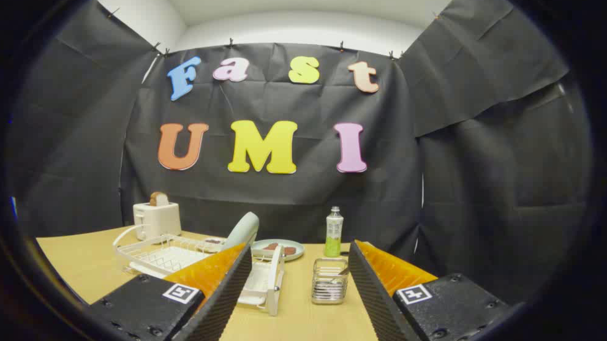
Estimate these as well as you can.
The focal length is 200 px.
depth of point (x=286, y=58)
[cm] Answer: 108.7 centimeters.
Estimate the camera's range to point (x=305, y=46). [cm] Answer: Roughly 111.4 centimeters from the viewpoint.
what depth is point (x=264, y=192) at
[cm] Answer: 96.0 centimeters or so.
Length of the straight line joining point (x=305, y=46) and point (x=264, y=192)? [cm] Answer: ~114.9 centimeters
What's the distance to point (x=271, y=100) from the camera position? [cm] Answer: 103.5 centimeters, roughly.
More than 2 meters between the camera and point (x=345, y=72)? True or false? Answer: false
